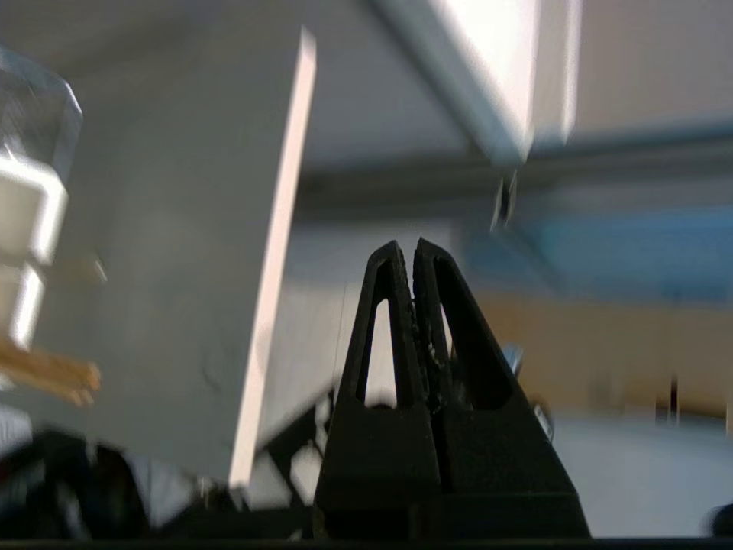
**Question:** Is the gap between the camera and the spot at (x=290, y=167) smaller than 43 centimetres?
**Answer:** yes

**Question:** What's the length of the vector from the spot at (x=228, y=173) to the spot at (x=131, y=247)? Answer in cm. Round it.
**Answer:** 11

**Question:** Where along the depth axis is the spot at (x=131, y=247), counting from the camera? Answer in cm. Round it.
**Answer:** 39

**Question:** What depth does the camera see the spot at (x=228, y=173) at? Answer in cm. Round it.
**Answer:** 36

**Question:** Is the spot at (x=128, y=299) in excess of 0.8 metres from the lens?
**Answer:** no

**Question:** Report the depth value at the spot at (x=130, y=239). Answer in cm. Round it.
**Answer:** 40

